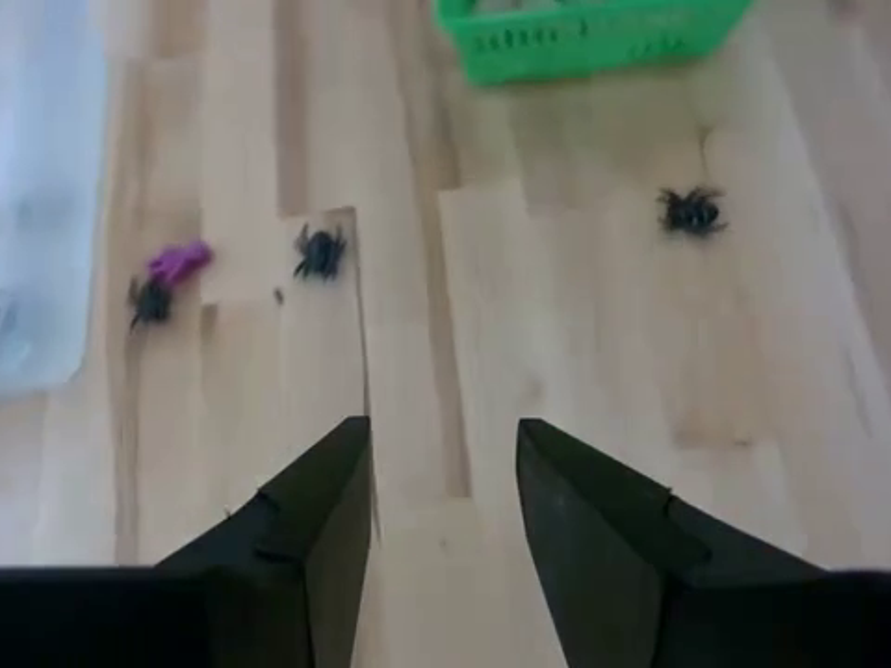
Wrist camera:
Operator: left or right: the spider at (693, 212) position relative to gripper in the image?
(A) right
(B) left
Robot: A
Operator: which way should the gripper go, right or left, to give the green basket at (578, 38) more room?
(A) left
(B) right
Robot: A
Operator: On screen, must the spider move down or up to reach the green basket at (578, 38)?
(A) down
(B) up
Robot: B
